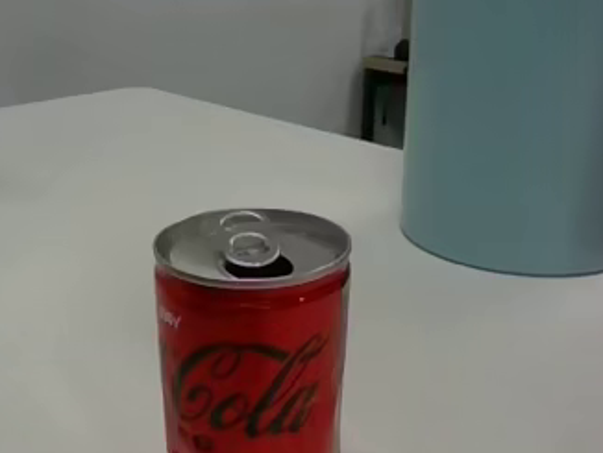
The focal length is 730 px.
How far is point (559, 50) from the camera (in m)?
0.353
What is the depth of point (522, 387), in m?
0.311
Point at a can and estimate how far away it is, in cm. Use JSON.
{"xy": [250, 333], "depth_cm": 17.4}
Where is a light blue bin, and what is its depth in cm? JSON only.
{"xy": [546, 74], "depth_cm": 36.0}
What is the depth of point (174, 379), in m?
0.193
